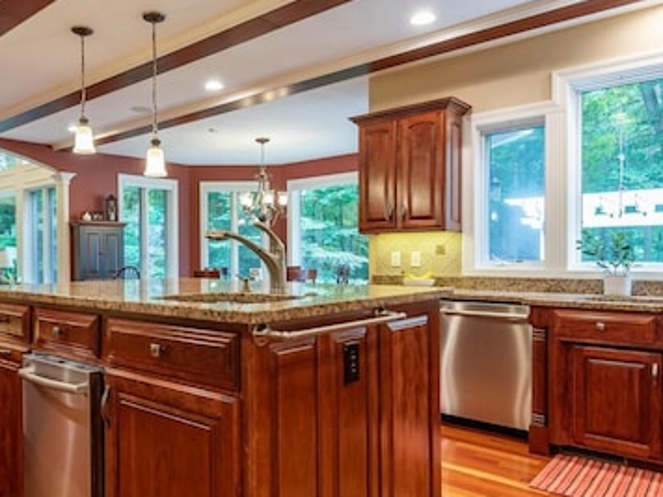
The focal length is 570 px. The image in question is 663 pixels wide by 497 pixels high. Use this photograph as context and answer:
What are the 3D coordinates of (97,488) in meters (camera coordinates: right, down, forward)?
(-0.76, 0.78, 1.74)

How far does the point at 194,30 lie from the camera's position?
3.87 meters

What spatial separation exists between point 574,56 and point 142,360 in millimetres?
3630

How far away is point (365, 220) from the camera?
15.2 ft

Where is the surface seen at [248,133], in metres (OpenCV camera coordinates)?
(-1.06, -1.43, 7.08)

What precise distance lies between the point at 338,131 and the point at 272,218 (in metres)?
1.56

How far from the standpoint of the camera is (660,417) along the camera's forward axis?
10.7ft

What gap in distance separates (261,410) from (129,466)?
56 centimetres

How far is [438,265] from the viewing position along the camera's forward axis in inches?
184

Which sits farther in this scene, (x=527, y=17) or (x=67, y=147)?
(x=67, y=147)

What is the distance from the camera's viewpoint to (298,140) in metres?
7.64

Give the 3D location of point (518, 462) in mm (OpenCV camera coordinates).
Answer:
(1028, 1219, 3461)

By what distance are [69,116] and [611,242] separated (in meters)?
5.18

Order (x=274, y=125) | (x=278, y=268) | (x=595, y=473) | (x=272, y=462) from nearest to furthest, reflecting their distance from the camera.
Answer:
1. (x=272, y=462)
2. (x=278, y=268)
3. (x=595, y=473)
4. (x=274, y=125)

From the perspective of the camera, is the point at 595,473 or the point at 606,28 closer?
the point at 595,473

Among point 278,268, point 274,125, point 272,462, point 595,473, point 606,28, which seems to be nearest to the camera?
point 272,462

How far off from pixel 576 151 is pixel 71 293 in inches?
138

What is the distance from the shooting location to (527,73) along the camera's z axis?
429 centimetres

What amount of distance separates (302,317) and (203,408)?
35 centimetres

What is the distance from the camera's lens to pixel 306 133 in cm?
721

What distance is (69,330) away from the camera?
185 cm

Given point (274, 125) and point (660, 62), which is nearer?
point (660, 62)

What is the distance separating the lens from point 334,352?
1.64m
